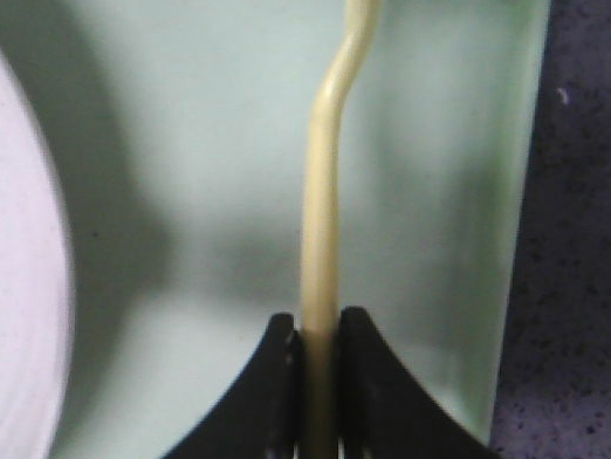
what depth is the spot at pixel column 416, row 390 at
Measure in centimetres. roughly 8.6 centimetres
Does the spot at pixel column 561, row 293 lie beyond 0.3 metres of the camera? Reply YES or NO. NO
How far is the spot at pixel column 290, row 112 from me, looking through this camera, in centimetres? roughly 14.1 centimetres
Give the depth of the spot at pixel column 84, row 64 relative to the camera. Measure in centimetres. roughly 14.4 centimetres
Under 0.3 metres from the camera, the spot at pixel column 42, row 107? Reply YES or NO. YES
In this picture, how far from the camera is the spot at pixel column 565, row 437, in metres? roughly 0.150 metres
